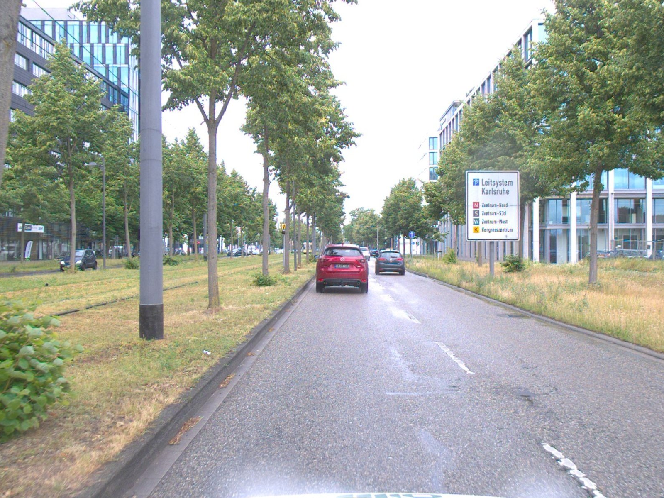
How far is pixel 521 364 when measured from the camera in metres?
8.94

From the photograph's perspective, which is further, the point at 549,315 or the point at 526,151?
the point at 526,151

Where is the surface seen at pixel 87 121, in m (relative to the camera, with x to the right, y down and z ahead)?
(-12.14, -6.01, 33.64)

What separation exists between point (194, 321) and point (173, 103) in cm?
524

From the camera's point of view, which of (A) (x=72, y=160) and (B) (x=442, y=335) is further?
(A) (x=72, y=160)

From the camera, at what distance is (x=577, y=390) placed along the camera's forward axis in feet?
24.0

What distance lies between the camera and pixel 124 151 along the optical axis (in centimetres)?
4354

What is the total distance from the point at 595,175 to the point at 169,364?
2009 cm

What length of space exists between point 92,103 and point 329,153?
1225 cm

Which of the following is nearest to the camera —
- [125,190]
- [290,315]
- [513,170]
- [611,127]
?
[290,315]

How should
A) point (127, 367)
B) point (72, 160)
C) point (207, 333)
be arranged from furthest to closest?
1. point (72, 160)
2. point (207, 333)
3. point (127, 367)

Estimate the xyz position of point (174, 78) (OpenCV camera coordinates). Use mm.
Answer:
(-2942, -3039, 12639)

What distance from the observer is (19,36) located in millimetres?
4903

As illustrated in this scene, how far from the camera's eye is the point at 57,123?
31971mm

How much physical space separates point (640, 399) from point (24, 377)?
19.1 feet

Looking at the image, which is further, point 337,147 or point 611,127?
point 337,147

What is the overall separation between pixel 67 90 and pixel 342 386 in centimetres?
2954

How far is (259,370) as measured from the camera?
8.56 meters

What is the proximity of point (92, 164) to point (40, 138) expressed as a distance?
7.04 m

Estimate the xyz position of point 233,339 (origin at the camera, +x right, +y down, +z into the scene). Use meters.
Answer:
(-1.43, 1.24, 9.75)

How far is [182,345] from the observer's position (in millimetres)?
9476

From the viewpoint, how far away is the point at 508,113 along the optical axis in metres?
33.4

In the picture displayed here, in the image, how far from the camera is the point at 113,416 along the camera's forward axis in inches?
211
